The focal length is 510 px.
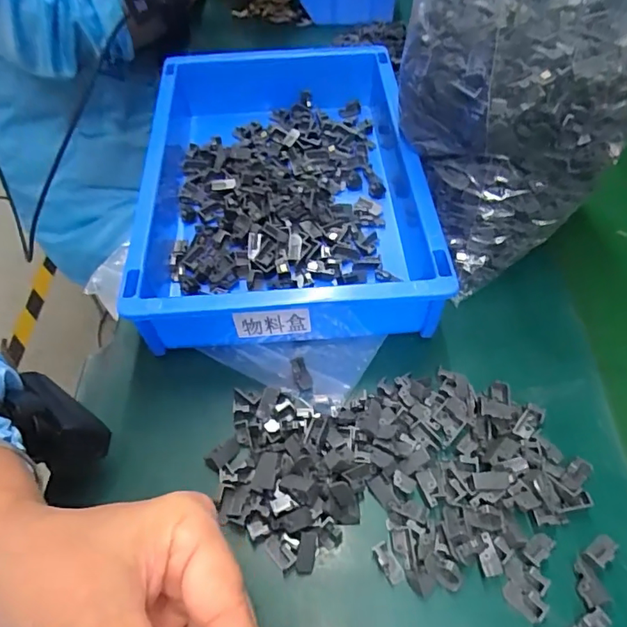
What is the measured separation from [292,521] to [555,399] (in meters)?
0.19

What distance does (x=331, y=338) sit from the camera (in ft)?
1.19

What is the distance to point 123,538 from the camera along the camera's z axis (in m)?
0.17

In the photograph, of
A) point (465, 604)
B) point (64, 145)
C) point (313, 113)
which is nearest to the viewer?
point (465, 604)

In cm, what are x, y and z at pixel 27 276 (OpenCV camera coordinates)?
(-77.5, -9.7, 137.6)

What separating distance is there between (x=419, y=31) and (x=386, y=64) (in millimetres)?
132

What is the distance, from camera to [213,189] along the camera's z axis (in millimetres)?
442

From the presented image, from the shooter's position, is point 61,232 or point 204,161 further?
point 61,232

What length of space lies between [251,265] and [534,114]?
0.21 m

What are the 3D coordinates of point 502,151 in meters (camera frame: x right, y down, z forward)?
(0.126, -0.107, 0.347)

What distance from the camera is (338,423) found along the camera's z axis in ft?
1.05

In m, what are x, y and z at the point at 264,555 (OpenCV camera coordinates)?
(-0.028, 0.138, 0.282)

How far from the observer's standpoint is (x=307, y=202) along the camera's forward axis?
1.365ft

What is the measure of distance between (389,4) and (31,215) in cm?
58.9

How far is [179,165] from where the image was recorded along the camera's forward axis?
1.539 feet

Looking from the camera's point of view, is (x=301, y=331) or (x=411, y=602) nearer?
(x=411, y=602)

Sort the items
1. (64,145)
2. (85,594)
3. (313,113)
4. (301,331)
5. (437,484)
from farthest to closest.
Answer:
(64,145)
(313,113)
(301,331)
(437,484)
(85,594)

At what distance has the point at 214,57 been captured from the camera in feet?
1.61

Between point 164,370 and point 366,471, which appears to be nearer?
point 366,471

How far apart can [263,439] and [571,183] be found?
0.28m

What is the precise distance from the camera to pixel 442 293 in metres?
0.31

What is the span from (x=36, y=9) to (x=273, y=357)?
0.43 meters

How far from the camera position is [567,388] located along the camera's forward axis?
34.4 cm
